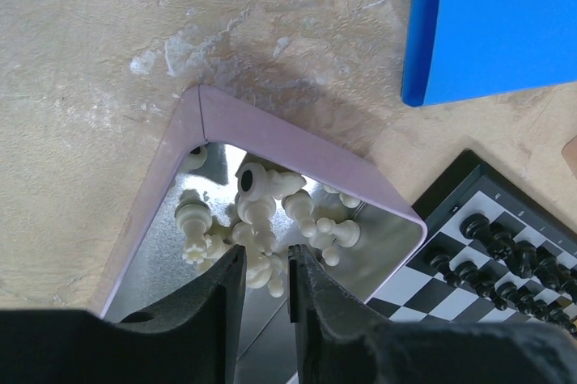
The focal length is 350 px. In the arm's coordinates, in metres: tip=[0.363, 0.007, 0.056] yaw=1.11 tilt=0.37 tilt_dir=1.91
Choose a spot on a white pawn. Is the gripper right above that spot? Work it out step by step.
White pawn: pixel (262, 183)
Going straight down, the gripper lands at: (259, 214)
Gap right in the picture ~ 0.001 m
Gap up in the picture ~ 0.021 m
Picture right, in the arm's axes = (cos(yaw), sin(yaw)) = (cos(1.11), sin(1.11)) = (0.445, 0.896)
Picture up, in the arm's axes = (-sin(yaw), cos(yaw)) = (-0.896, 0.445)
Move = gap right * picture right + gap up * picture up = 0.001 * (0.445, 0.896) + 0.021 * (-0.896, 0.445) = (-0.018, 0.010) m
Target = tip + move = (0.363, 0.007) + (-0.018, 0.010) = (0.345, 0.017) m
Distance to move = sqrt((-0.018)**2 + 0.010**2) = 0.021 m
Lined up (within 0.02 m)? 0.021 >= 0.02, so no
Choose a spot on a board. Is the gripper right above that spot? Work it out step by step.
Board: pixel (472, 192)
Going straight down, the gripper lands at: (259, 214)
Gap right in the picture ~ 0.123 m
Gap up in the picture ~ -0.004 m
Picture right, in the arm's axes = (cos(yaw), sin(yaw)) = (cos(1.11), sin(1.11)) = (0.445, 0.896)
Picture up, in the arm's axes = (-sin(yaw), cos(yaw)) = (-0.896, 0.445)
Move = gap right * picture right + gap up * picture up = 0.123 * (0.445, 0.896) + (-0.004) * (-0.896, 0.445) = (0.058, 0.108) m
Target = tip + move = (0.363, 0.007) + (0.058, 0.108) = (0.421, 0.115) m
Distance to move = sqrt(0.058**2 + 0.108**2) = 0.123 m
Lined up (within 0.02 m)? 0.123 >= 0.02, so no
